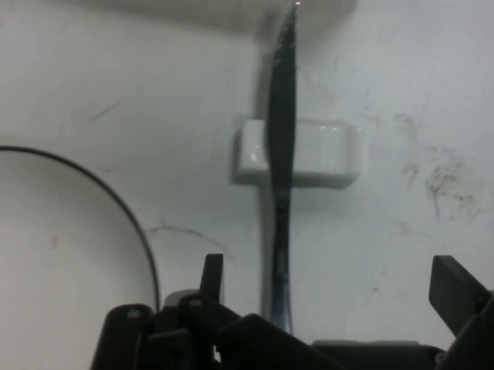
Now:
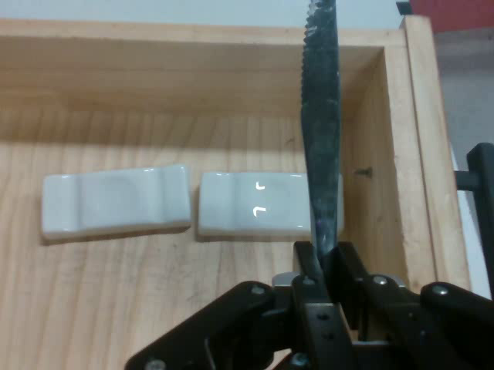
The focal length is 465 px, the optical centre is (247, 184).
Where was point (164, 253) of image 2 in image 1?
out of view
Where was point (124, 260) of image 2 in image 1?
out of view
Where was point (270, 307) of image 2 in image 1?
moved
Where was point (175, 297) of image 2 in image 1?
out of view
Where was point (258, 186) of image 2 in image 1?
out of view
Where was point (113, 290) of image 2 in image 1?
out of view
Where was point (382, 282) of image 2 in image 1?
on the gripper
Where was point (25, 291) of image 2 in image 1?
out of view
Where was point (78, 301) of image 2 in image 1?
out of view
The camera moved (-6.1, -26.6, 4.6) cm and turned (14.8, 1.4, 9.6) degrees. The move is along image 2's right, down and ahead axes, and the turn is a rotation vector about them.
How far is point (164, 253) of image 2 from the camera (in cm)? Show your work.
Same point in image 1: out of view, so can't triangulate
Depth by eye ~ 33.2 cm
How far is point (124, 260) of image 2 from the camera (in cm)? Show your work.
Same point in image 1: out of view, so can't triangulate
Depth by eye ~ 33.0 cm
